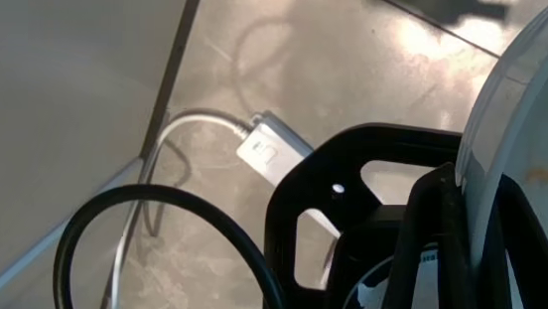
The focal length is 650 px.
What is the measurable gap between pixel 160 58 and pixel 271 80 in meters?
0.125

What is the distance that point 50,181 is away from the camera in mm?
566

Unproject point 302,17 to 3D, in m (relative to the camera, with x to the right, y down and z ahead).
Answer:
(0.034, -0.147, 0.729)

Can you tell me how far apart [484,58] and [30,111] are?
0.444 m

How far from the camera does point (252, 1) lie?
2.420ft

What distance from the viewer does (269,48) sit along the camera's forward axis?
0.753m

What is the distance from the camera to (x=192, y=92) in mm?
799

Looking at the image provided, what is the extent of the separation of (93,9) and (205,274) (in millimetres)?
458

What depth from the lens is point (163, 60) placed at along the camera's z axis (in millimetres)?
719

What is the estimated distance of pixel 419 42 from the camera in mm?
701

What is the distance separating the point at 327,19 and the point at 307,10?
23 mm

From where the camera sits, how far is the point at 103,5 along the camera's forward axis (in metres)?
0.534

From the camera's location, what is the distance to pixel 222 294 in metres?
0.897

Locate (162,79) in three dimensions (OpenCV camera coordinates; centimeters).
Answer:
(-11.2, -7.6, 73.4)

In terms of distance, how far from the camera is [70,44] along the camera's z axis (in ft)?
1.658

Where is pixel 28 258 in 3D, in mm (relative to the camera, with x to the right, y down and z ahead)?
(-198, 88, 582)
